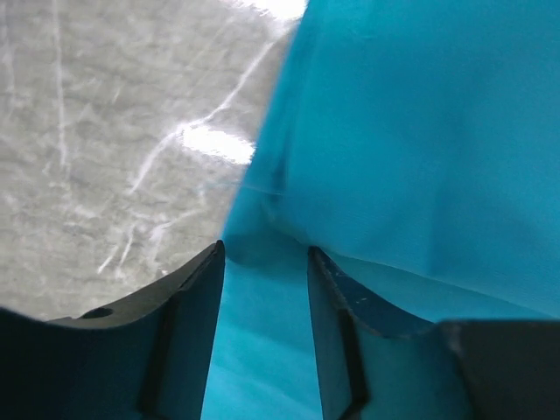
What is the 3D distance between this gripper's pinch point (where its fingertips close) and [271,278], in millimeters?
17

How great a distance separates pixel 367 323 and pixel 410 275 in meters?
0.08

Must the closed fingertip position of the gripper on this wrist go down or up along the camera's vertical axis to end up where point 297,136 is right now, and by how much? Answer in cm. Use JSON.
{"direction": "up", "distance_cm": 4.6}

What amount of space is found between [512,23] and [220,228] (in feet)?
0.42

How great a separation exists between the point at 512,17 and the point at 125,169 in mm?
152

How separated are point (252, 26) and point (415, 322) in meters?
0.11

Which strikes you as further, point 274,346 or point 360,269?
point 274,346

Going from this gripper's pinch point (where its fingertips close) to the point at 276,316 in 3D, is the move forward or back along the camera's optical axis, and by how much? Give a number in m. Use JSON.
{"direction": "forward", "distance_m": 0.019}

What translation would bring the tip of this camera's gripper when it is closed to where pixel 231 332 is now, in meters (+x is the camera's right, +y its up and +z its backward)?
(-0.019, -0.046, -0.031)

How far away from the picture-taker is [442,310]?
5.91 inches

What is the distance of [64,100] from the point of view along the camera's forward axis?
0.14 meters

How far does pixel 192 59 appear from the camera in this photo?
0.13 m

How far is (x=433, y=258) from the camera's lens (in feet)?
0.44

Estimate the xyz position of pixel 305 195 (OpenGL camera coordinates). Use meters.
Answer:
(0.011, 0.007, -0.137)

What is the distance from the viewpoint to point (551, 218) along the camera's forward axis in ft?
0.40

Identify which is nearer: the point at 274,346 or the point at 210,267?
the point at 210,267

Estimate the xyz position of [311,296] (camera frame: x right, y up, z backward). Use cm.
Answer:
(1.3, -3.2, -13.3)

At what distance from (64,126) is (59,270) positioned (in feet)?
0.28

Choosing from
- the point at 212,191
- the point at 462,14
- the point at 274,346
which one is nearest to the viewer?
the point at 462,14

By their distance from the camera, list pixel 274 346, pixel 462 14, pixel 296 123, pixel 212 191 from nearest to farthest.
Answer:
pixel 462 14
pixel 296 123
pixel 212 191
pixel 274 346

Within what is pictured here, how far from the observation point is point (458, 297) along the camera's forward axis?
14.5cm

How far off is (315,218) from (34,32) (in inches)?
5.26

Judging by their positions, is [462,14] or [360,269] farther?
[360,269]

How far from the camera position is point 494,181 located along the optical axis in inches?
4.72

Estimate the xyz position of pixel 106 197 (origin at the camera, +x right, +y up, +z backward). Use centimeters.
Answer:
(-8.2, 0.7, -16.1)

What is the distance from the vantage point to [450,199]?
0.13 metres

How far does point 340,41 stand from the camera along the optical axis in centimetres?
11.3
